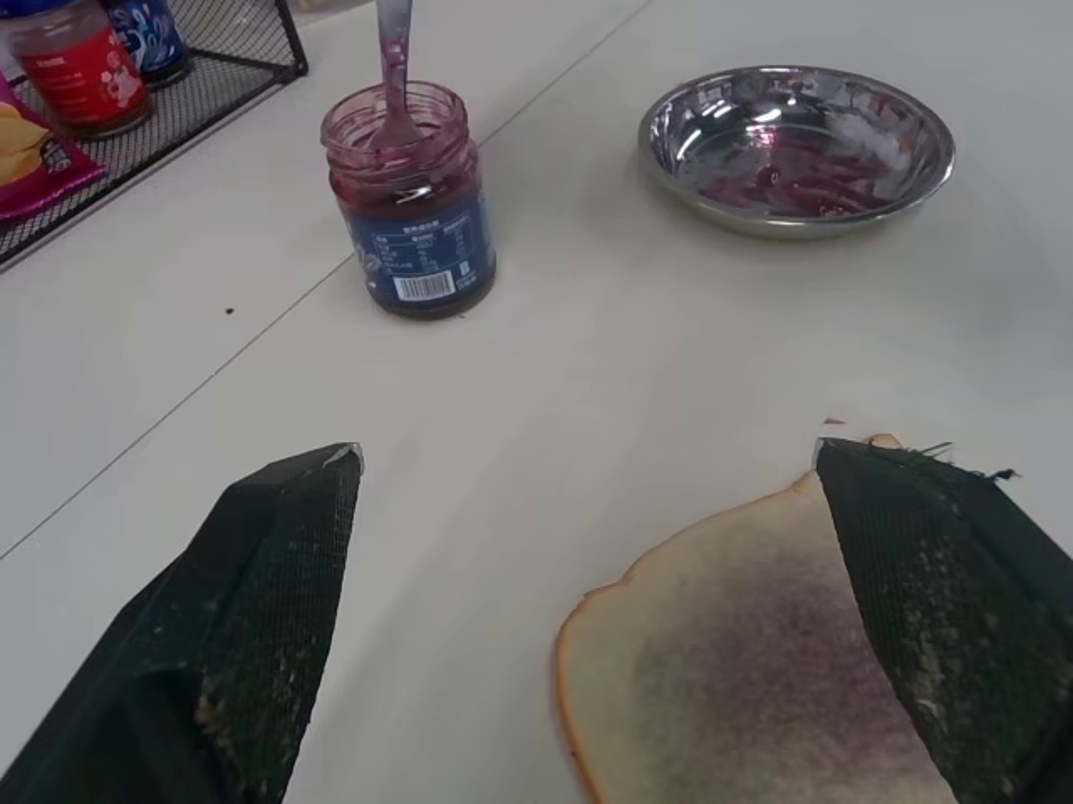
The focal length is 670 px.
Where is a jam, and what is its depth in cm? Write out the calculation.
Location: (411, 200)
Endpoints: (342, 213), (482, 189)
Span in the image = sqrt((482 - 342)^2 + (213 - 189)^2) = 142 px
Physical span ≈ 5.3 cm
Depth = focal length * physical span / span in the image = 670 * 5.3 / 142 = 25.0 cm
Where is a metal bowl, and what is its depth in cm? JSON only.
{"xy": [780, 151], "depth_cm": 33.0}
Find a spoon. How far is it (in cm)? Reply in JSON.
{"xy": [399, 133], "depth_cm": 23.1}
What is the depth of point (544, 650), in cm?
19.1
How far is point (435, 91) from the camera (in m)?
0.239
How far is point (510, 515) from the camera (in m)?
0.220
